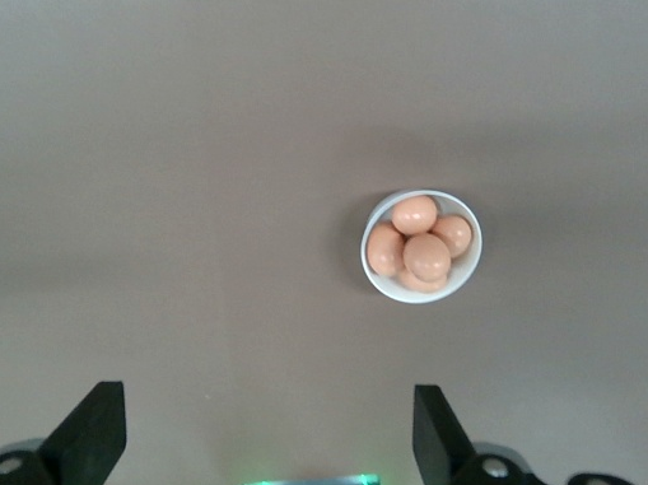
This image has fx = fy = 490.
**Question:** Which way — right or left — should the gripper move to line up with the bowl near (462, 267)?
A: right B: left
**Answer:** A

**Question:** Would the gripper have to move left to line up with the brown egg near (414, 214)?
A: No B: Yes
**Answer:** A

